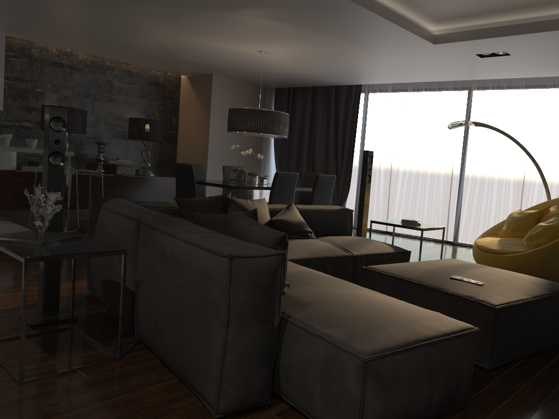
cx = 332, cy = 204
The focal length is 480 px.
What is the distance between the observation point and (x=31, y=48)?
6.96 m

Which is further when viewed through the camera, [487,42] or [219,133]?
[219,133]

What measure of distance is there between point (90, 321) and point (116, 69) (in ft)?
20.2

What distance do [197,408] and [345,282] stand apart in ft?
3.45

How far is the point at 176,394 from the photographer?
2.11m

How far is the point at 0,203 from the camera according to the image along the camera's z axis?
247 inches

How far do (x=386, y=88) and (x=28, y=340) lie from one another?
6.85m

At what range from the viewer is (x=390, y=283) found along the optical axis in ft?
10.3

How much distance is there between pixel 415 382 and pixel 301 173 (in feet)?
24.6

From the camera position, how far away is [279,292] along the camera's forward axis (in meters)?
2.02

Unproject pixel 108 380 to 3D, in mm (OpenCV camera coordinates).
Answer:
(-1019, 801, 2188)

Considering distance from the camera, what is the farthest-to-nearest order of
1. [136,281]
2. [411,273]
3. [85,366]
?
1. [411,273]
2. [136,281]
3. [85,366]

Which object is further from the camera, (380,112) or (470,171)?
(380,112)

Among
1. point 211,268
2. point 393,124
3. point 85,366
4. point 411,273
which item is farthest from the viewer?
point 393,124

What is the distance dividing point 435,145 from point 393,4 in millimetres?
3471

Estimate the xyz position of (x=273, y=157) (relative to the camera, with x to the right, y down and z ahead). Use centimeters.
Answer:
(-118, -95, 969)

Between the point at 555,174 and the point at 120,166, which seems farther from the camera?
the point at 120,166

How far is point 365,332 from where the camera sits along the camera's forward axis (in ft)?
6.28

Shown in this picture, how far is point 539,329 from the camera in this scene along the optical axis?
113 inches

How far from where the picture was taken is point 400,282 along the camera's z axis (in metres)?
3.08

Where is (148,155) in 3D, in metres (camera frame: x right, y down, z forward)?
(-3.12, -0.84, 8.15)

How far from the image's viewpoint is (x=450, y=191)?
769cm

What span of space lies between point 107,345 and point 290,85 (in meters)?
6.90
